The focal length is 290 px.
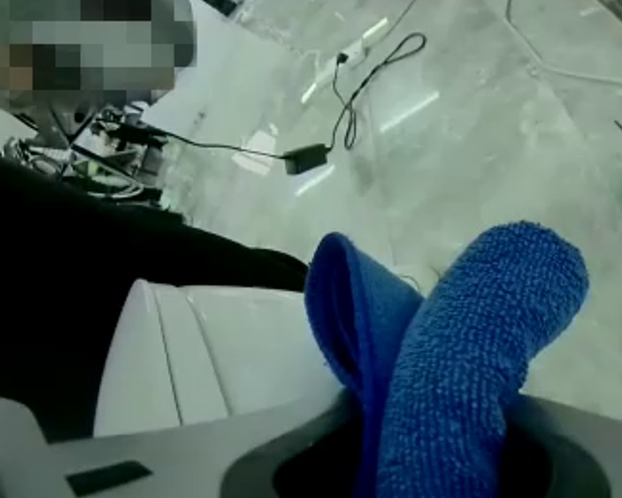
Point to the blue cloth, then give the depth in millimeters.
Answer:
(452, 395), 55 millimeters

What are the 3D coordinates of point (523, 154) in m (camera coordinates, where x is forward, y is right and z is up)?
(0.383, 0.347, 0.168)

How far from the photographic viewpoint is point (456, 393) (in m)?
0.055

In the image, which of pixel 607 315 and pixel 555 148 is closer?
pixel 607 315

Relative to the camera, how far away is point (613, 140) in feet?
0.840

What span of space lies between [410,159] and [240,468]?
0.635 m

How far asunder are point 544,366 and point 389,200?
45.6 cm

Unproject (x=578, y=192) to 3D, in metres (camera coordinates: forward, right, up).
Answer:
(0.297, 0.385, 0.088)

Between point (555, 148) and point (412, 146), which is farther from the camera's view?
point (412, 146)

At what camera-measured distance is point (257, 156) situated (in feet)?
4.332

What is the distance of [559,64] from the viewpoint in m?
0.339

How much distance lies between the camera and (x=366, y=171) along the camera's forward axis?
2.330 ft

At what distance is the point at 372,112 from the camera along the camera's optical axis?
74.6 cm

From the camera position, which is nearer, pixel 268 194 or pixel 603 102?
pixel 603 102

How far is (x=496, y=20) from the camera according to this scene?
0.468 meters

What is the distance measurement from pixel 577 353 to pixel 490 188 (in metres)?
0.308

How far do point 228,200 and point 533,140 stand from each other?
54.46 inches

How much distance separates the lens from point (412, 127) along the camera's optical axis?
2.014 ft
